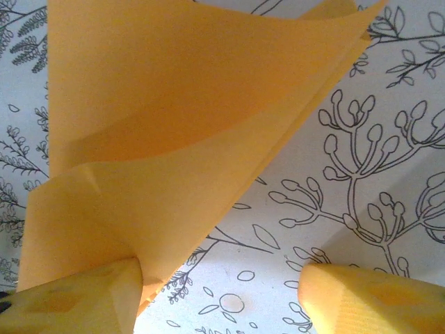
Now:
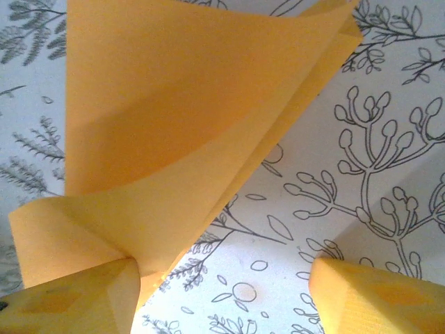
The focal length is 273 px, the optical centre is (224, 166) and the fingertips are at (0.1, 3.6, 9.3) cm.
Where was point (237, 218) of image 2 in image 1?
[221, 228]
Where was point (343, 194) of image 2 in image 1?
[329, 201]
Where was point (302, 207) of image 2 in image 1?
[288, 215]
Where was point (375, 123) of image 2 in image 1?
[360, 128]
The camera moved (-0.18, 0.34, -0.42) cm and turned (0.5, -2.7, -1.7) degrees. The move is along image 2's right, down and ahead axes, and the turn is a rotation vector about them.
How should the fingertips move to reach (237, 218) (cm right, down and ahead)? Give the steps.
Same point in image 1: (221, 228)
Lens distortion: small
Without the rotation = (221, 228) rotated by (-0.5, 2.7, 1.7) degrees = (232, 231)
Disparity in y = 231 - 218 = 13 px
Pixels from centre = 231 - 166 = 65 px
Depth = (focal length · move down - pixels from centre · move ahead) / disparity = (273 · 0.34 - 65 · (-0.42)) / 13 = (92.82 - (-27.3)) / 13 = 120.12 / 13 = 9.2 cm
Right of the camera = (x - centre x) · depth / focal length = (237 - 224) · 9.2 / 273 = 0.4 cm
Down from the camera = (y - centre y) · depth / focal length = (218 - 166) · 9.2 / 273 = 1.8 cm
From the fingertips = (right, down, depth) - fingertips = (0.4, 1.8, 9.2) - (0.1, 3.6, 9.3) = (0.3, -1.8, -0.1) cm
Is that point where the fingertips would close? maybe
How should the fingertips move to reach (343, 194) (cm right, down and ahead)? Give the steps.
Same point in image 1: (329, 201)
Lens distortion: small
Without the rotation = (329, 201) rotated by (-0.5, 2.7, 1.7) degrees = (343, 207)
Disparity in y = 207 - 194 = 13 px
Pixels from centre = 207 - 166 = 41 px
Depth = (focal length · move down - pixels from centre · move ahead) / disparity = (273 · 0.34 - 41 · (-0.42)) / 13 = (92.82 - (-17.22)) / 13 = 110.04 / 13 = 8.5 cm
Right of the camera = (x - centre x) · depth / focal length = (343 - 224) · 8.5 / 273 = 3.7 cm
Down from the camera = (y - centre y) · depth / focal length = (194 - 166) · 8.5 / 273 = 0.9 cm
From the fingertips = (right, down, depth) - fingertips = (3.7, 0.9, 8.5) - (0.1, 3.6, 9.3) = (3.6, -2.7, -0.8) cm
Is that point where the fingertips would close? no
